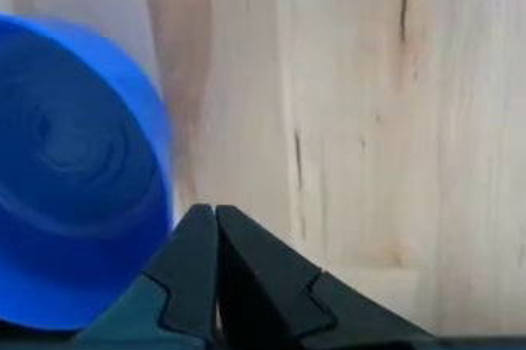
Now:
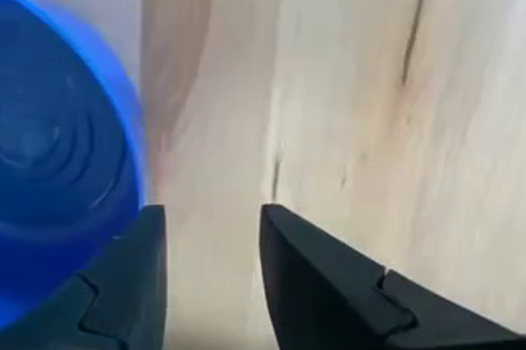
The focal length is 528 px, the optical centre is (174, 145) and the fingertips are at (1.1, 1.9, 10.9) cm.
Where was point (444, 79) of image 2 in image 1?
[443, 30]
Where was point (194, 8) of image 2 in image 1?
[196, 6]
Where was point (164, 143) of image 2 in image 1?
[191, 132]
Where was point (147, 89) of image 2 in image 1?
[166, 86]
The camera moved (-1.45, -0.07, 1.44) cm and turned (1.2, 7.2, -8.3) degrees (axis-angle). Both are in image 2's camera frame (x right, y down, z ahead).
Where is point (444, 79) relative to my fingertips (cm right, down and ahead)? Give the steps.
In image 1: (443, 30)
Lens distortion: small
With the camera's turn undone = (443, 30) rotated by (-1.2, -7.2, 8.3) degrees = (375, 80)
Parallax in x = 375 − 444 = -69 px
Pixels from centre = 375 − 174 = 201 px
Depth = (focal length × move right − pixels from centre × move ahead) / parallax = (528 × (-1.45) − 201 × 1.44) / (-69) = (-765.6 − 289.44) / (-69) = -1055.04 / (-69) = 15.3 cm
Right of the camera = (x − centre x) × depth / focal length = (444 − 174) × 15.3 / 528 = 7.8 cm
Down from the camera = (y − centre y) × depth / focal length = (79 − 145) × 15.3 / 528 = -1.9 cm
From the fingertips = (right, down, depth) − fingertips = (7.8, -1.9, 15.3) − (1.1, 1.9, 10.9) = (6.7, -3.8, 4.4) cm
Between the fingers? no
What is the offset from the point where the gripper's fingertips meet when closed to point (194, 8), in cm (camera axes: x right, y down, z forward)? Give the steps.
In image 1: (196, 6)
Lens distortion: small
With the camera's turn undone = (196, 6) rotated by (-1.2, -7.2, 8.3) degrees = (149, 18)
Parallax in x = 149 − 194 = -45 px
Pixels from centre = 149 − 174 = -25 px
Depth = (focal length × move right − pixels from centre × move ahead) / parallax = (528 × (-1.45) − (-25) × 1.44) / (-45) = (-765.6 − (-36)) / (-45) = -729.6 / (-45) = 16.2 cm
Right of the camera = (x − centre x) × depth / focal length = (194 − 174) × 16.2 / 528 = 0.6 cm
Down from the camera = (y − centre y) × depth / focal length = (8 − 145) × 16.2 / 528 = -4.2 cm
From the fingertips = (right, down, depth) − fingertips = (0.6, -4.2, 16.2) − (1.1, 1.9, 10.9) = (-0.5, -6.1, 5.3) cm
Between the fingers? no
